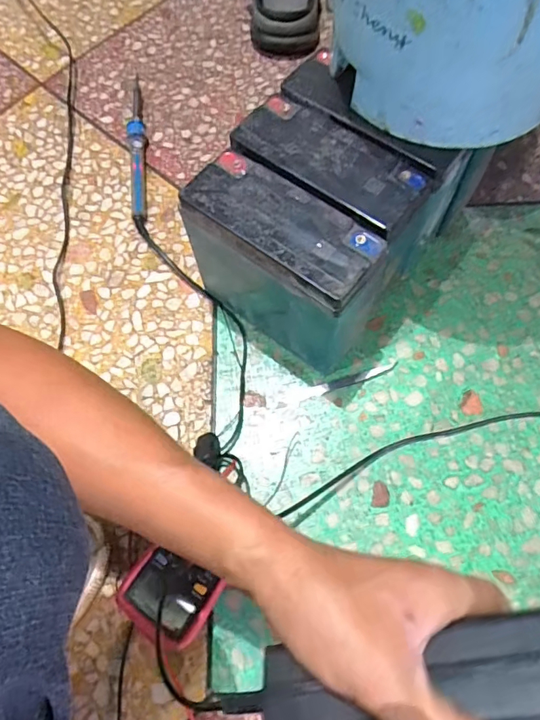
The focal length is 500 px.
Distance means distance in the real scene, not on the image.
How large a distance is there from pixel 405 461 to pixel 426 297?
0.193m

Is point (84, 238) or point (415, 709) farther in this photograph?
point (84, 238)

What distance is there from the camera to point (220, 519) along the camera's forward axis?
0.250m

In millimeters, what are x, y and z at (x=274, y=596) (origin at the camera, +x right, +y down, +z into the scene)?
(2, 109, 233)

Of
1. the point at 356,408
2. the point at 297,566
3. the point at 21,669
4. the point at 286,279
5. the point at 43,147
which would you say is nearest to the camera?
the point at 21,669

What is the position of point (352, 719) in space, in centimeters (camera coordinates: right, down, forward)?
(3.7, 16.4, 23.0)

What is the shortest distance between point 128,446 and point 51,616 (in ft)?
0.418

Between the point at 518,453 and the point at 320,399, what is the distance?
205mm

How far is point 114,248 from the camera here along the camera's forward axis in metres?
0.620

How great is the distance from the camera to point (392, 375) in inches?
21.56

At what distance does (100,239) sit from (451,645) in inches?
22.28

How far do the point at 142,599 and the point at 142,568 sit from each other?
2.5cm

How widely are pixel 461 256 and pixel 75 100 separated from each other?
0.567m

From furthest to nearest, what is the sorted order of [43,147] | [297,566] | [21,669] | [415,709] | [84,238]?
[43,147] > [84,238] > [297,566] > [415,709] > [21,669]

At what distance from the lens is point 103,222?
0.633 meters

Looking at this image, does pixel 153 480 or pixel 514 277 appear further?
pixel 514 277

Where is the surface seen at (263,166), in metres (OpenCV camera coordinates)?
(-0.006, -0.170, 0.445)

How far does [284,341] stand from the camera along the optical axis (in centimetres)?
55.9

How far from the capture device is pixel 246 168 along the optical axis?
17.61 inches

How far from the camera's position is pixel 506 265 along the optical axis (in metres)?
0.593

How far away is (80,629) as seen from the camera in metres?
0.463

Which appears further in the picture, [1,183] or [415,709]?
[1,183]

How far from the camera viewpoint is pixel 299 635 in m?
0.223
